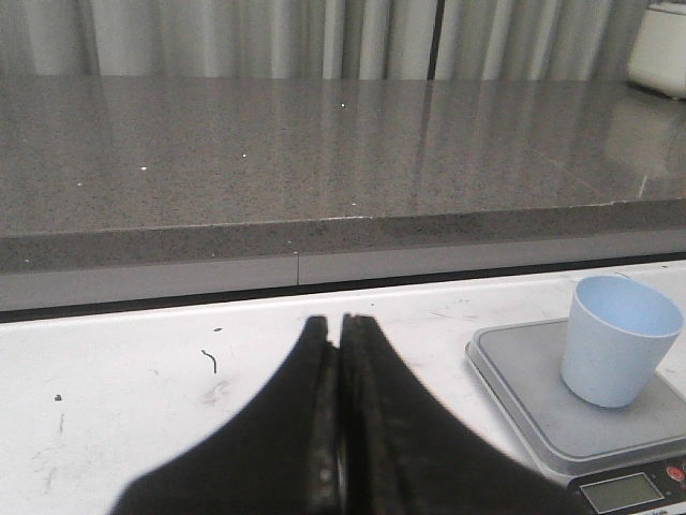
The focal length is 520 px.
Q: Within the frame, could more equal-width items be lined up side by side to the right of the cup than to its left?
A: no
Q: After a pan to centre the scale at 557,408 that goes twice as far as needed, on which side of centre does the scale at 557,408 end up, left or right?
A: left
